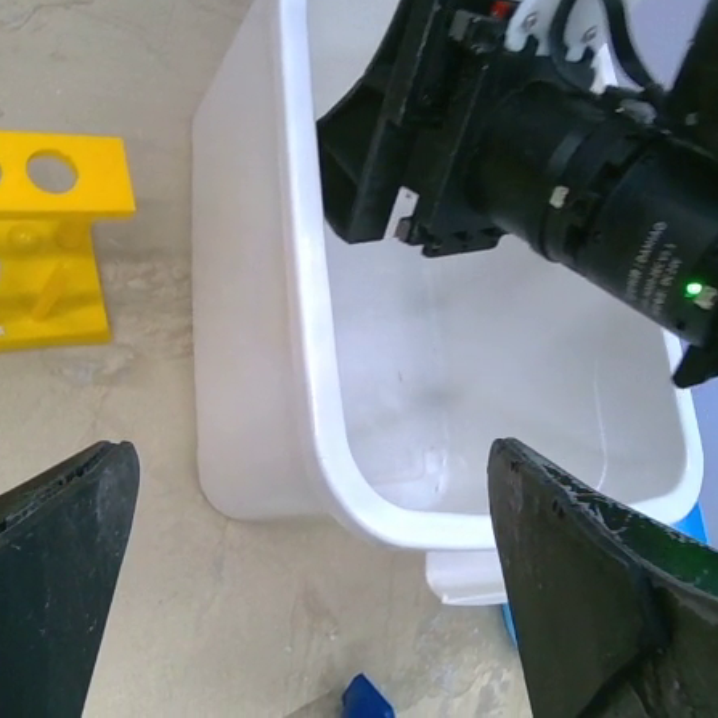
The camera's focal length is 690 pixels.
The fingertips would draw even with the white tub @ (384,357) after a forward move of 23.5 cm.
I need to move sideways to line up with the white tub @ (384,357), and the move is 3.5 cm to the right.
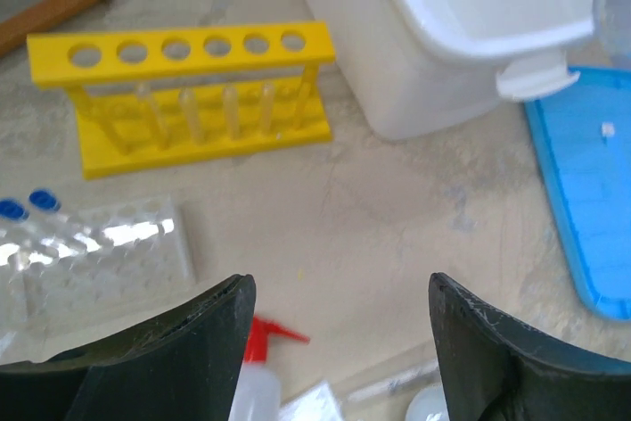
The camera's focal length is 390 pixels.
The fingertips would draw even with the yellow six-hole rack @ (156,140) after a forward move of 19.9 cm.
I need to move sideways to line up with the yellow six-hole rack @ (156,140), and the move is 17.6 cm to the left.
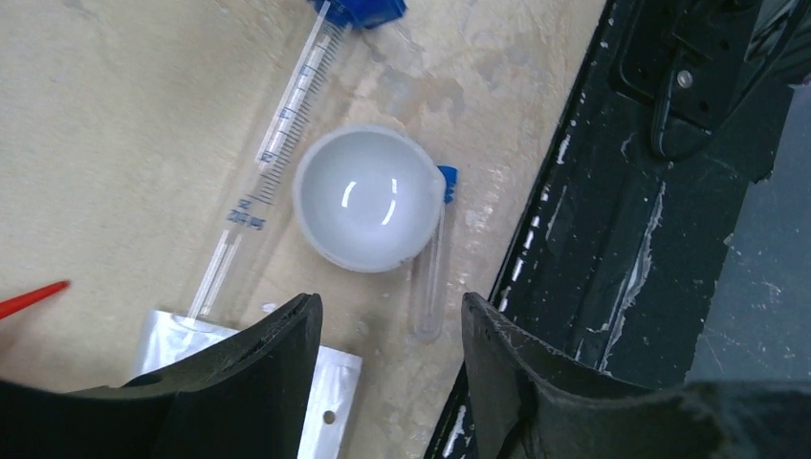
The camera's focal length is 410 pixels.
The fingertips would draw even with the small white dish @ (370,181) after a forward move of 6.3 cm.
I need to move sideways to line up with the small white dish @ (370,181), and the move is 1.1 cm to the left.
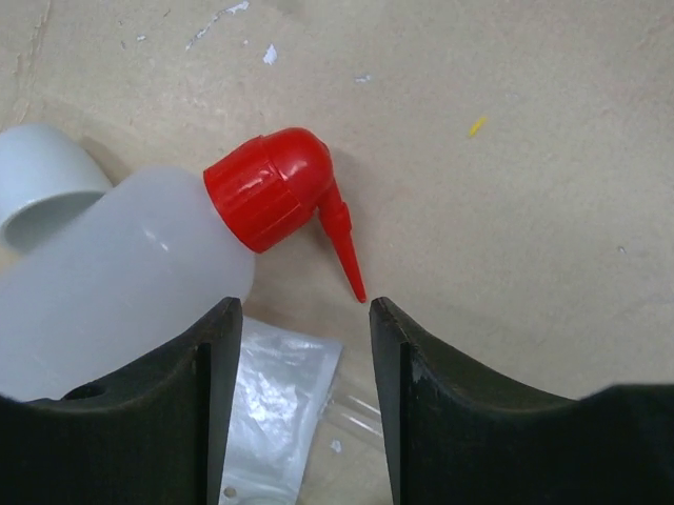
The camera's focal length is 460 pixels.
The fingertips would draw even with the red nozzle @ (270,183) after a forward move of 2.5 cm.
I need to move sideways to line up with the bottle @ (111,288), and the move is 6.3 cm to the left.
